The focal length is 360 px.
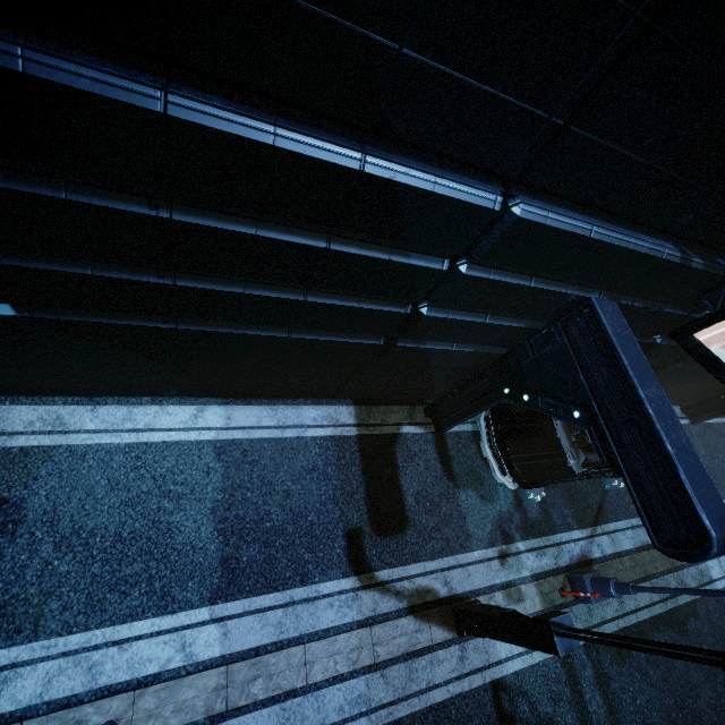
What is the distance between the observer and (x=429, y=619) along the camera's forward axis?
23.7 feet

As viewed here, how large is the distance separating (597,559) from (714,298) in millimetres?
7085

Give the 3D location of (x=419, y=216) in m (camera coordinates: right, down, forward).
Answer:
(0.58, -1.48, 3.68)

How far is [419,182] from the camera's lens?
3342 mm

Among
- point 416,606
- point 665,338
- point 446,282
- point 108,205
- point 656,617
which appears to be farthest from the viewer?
point 656,617

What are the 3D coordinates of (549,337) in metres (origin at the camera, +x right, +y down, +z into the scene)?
(3.17, -0.43, 6.13)

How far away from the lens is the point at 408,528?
7902mm

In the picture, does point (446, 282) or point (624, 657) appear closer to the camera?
point (446, 282)

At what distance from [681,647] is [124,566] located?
774 cm

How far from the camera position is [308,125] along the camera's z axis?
296 centimetres

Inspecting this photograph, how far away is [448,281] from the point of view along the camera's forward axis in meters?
4.83

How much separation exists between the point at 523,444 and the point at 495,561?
2.79 meters

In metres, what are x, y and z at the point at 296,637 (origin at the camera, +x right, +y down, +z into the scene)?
(-1.15, 4.76, 6.28)

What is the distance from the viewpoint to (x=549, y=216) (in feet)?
13.2

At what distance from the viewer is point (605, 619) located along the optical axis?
8.78 metres

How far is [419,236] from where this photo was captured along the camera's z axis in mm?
3918

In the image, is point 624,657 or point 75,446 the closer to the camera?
point 75,446

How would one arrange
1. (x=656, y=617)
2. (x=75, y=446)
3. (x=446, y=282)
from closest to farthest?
(x=446, y=282), (x=75, y=446), (x=656, y=617)

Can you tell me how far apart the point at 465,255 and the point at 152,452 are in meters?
6.34

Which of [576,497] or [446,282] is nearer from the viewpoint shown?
[446,282]

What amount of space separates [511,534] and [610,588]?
2.18m

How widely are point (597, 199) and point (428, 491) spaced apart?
6.64 meters

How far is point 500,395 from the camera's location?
24.3 feet
